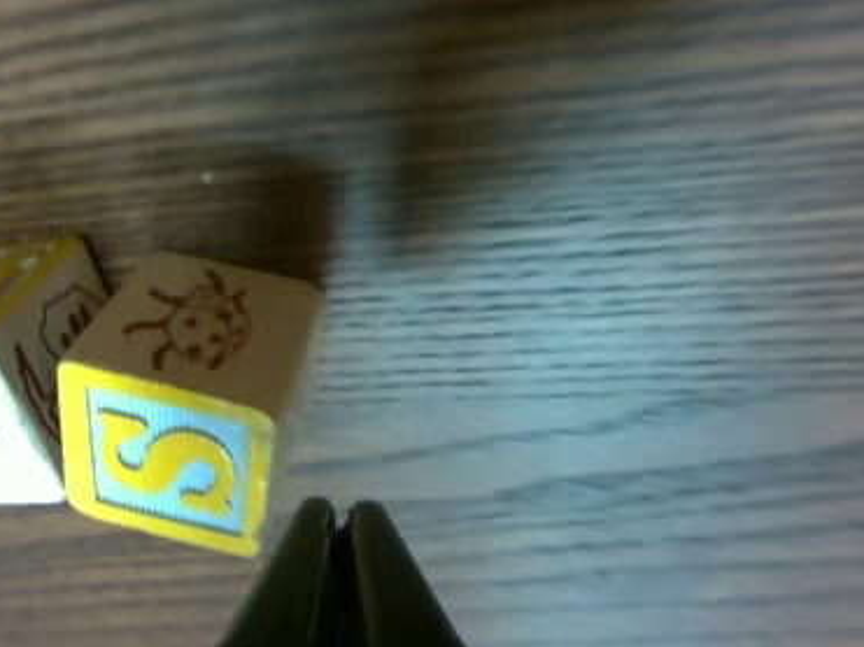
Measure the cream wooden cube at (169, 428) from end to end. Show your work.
Physical size ≈ 4.0 cm
Edges: (145, 528), (211, 262)
Size in the image = √((211 − 145)² + (528 − 262)²) = 274 px
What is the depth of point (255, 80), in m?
0.105
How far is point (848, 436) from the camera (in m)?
0.115
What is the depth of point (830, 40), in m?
0.088
